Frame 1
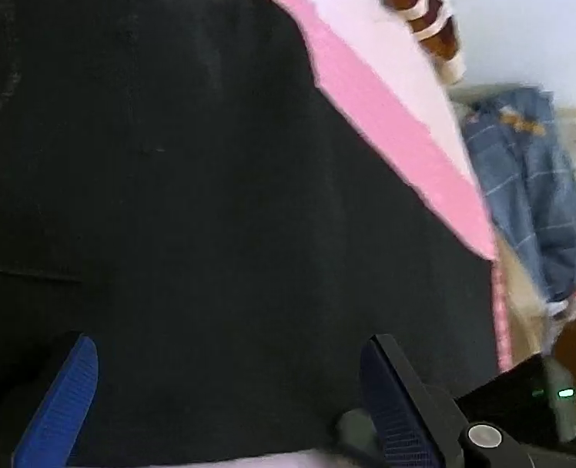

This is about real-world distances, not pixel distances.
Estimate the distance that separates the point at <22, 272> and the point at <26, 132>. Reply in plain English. Straight-line distance, the point at <22, 272> to the point at <26, 132>: 0.042 m.
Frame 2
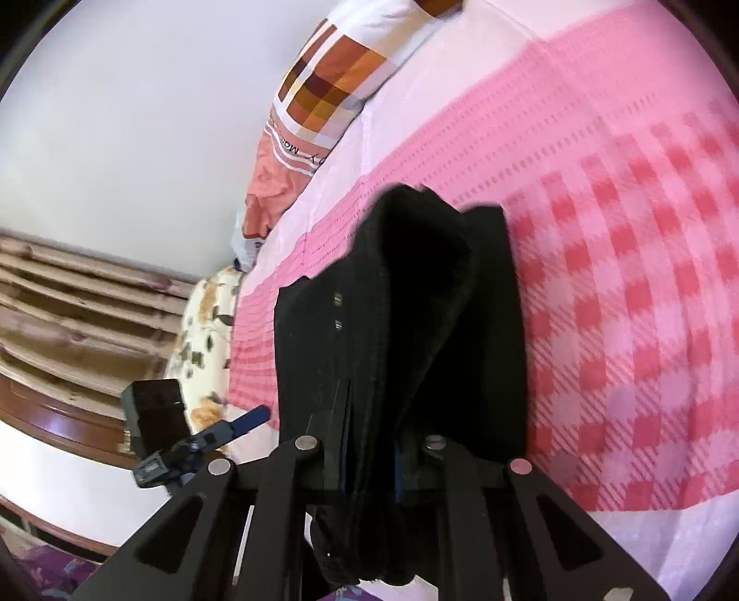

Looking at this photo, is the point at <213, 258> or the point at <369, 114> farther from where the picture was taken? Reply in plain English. As for the point at <213, 258> and the point at <369, 114>, the farther away is the point at <213, 258>.
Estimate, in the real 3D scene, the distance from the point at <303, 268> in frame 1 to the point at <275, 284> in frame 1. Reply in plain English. The point at <303, 268> in frame 1 and the point at <275, 284> in frame 1 are 0.025 m apart.
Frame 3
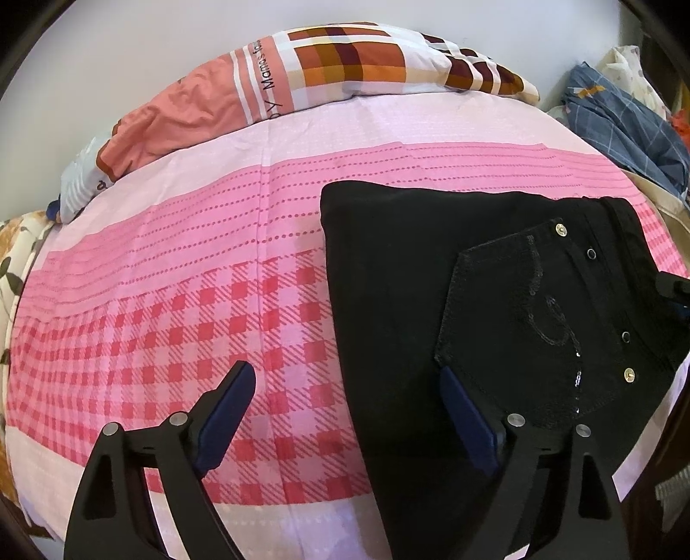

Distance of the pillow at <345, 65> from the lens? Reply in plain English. Measured from the camera, the pillow at <345, 65> is 0.285 m away.
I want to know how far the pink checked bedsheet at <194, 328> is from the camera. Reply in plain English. The pink checked bedsheet at <194, 328> lies at roughly 0.161 m from the camera.
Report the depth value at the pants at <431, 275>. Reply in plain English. The camera's distance to the pants at <431, 275> comes out to 0.131 m.
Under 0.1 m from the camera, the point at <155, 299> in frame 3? No
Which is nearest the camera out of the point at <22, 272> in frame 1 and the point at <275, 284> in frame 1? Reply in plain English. Of the point at <22, 272> in frame 1 and the point at <275, 284> in frame 1, the lower depth value goes to the point at <22, 272> in frame 1.
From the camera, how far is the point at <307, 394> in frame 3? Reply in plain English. As far as I can tell, the point at <307, 394> in frame 3 is 0.137 m from the camera.
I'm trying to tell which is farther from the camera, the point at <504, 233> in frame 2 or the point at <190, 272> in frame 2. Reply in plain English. Of the point at <504, 233> in frame 2 and the point at <190, 272> in frame 2, the more remote from the camera is the point at <190, 272> in frame 2.
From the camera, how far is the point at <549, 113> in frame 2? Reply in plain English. Looking through the camera, the point at <549, 113> in frame 2 is about 0.111 m away.
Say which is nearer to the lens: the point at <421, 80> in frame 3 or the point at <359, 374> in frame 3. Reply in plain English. From the camera's viewpoint, the closer of the point at <421, 80> in frame 3 and the point at <359, 374> in frame 3 is the point at <359, 374> in frame 3.
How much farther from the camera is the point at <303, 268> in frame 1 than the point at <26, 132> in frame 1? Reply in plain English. Seen from the camera, the point at <303, 268> in frame 1 lies further off than the point at <26, 132> in frame 1 by about 0.111 m.
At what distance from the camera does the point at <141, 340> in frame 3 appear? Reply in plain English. The point at <141, 340> in frame 3 has a depth from the camera of 0.158 m.
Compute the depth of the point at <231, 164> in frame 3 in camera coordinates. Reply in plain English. From the lens, the point at <231, 164> in frame 3 is about 0.265 m away.
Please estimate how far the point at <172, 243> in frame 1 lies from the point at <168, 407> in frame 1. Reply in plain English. A string stretched from the point at <172, 243> in frame 1 to the point at <168, 407> in frame 1 would measure 0.059 m.
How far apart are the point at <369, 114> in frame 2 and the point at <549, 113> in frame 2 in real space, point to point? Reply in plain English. The point at <369, 114> in frame 2 and the point at <549, 113> in frame 2 are 0.285 m apart.
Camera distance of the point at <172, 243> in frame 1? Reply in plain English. Along the camera's viewing axis, the point at <172, 243> in frame 1 is 0.169 m out.
